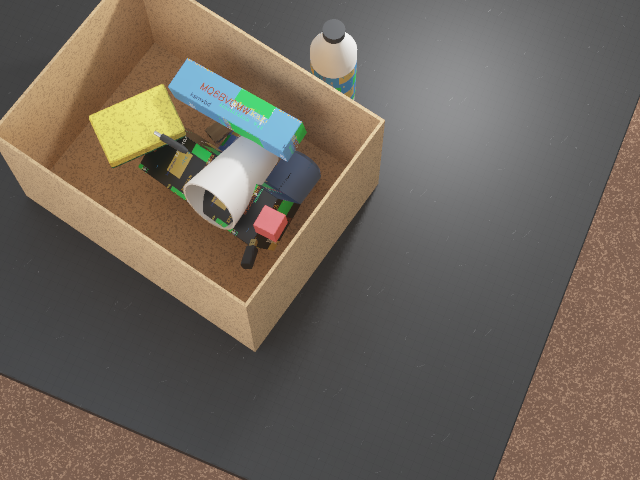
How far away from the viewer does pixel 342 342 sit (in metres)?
1.79

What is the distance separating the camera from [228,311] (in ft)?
5.47

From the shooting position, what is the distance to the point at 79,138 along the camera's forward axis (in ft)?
6.20

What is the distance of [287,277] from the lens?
1.69 metres

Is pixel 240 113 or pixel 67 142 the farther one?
pixel 67 142

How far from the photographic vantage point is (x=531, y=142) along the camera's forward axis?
188.9 cm

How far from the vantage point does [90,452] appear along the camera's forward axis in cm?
259.9

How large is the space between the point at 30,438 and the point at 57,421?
0.06 metres

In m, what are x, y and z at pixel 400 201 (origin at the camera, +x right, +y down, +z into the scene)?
(0.114, -0.055, 1.861)

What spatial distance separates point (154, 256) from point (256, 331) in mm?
169

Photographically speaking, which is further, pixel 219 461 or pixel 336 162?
pixel 336 162

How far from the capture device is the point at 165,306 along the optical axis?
181.1 cm

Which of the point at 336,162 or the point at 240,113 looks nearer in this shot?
the point at 240,113

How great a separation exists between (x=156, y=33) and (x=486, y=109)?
19.33 inches

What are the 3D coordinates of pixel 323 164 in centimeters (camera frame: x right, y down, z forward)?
(0.5, -10.8, 187.6)

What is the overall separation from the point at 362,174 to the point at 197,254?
0.27 meters

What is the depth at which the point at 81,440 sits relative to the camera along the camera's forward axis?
2607 mm
